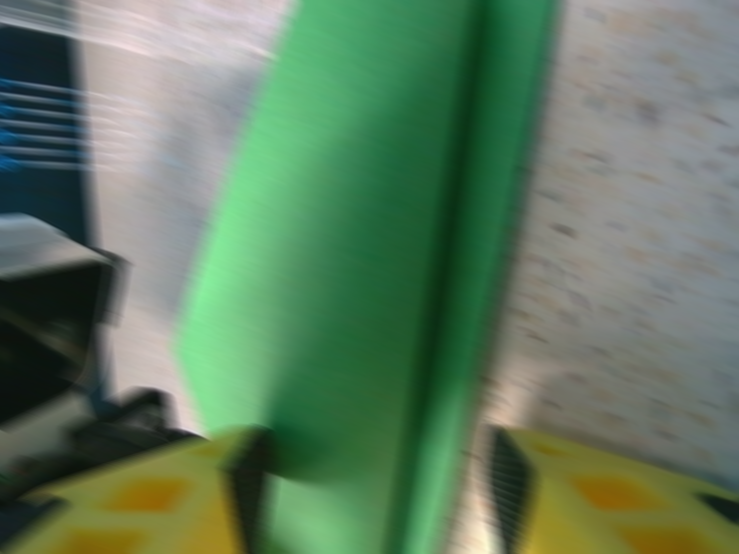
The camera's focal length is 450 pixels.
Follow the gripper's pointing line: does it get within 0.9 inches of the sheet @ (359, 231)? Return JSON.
{"answer": false}
